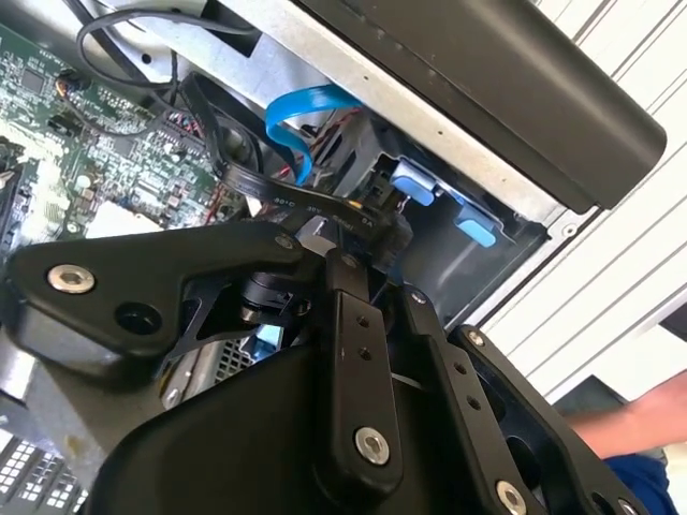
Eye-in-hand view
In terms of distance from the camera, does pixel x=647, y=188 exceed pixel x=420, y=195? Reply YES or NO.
YES

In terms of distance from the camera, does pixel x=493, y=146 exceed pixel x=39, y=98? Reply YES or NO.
NO

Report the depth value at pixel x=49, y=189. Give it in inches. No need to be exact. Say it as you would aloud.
Twelve inches

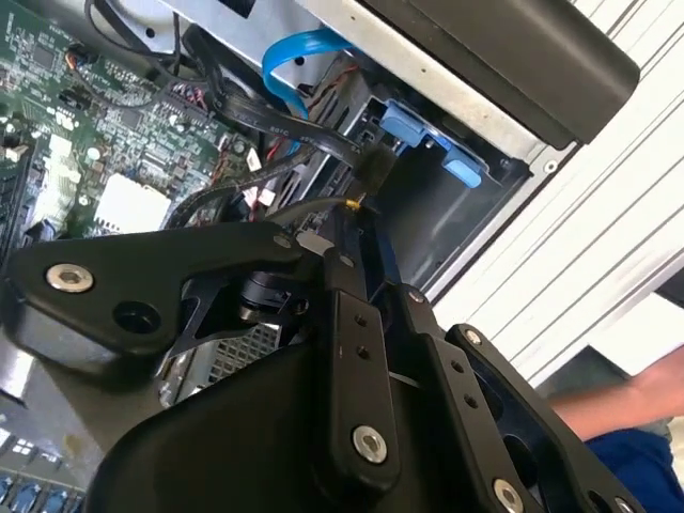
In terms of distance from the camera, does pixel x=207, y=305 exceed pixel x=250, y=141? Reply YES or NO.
NO

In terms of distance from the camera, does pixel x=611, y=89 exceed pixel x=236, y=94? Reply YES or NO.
YES

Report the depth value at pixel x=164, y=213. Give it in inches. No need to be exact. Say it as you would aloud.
Thirteen inches

